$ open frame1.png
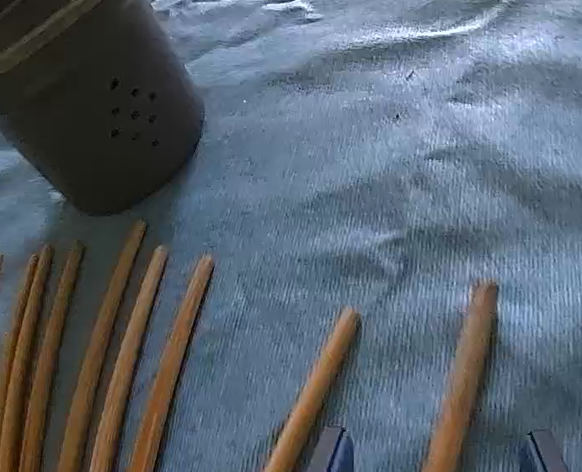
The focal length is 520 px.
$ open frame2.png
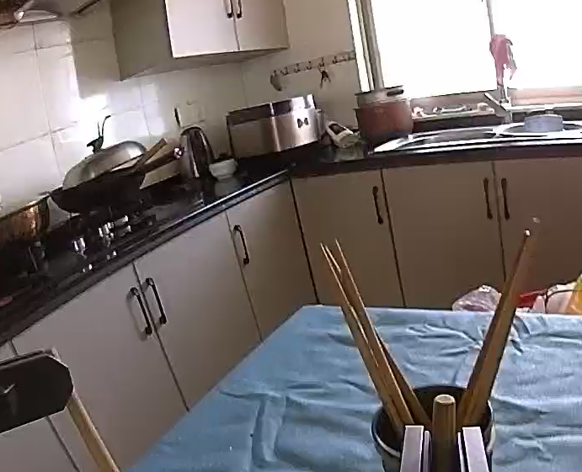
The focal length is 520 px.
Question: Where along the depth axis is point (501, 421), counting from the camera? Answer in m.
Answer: about 0.428 m

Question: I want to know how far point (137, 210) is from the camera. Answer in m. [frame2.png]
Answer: about 1.596 m

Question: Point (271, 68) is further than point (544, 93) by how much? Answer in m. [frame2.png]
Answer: about 0.522 m

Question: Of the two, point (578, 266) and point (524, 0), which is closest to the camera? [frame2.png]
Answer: point (578, 266)

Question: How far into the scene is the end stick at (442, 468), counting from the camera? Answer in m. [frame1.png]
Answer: about 0.113 m

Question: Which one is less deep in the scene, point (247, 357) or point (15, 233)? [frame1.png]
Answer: point (247, 357)

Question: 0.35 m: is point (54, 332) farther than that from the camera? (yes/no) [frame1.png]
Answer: no

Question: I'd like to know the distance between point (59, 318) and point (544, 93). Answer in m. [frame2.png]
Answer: about 1.872 m

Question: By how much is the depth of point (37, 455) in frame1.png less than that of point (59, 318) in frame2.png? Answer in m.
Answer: 0.920 m

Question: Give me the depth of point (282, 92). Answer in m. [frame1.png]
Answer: about 0.217 m

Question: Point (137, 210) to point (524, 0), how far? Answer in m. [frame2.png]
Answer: about 1.642 m

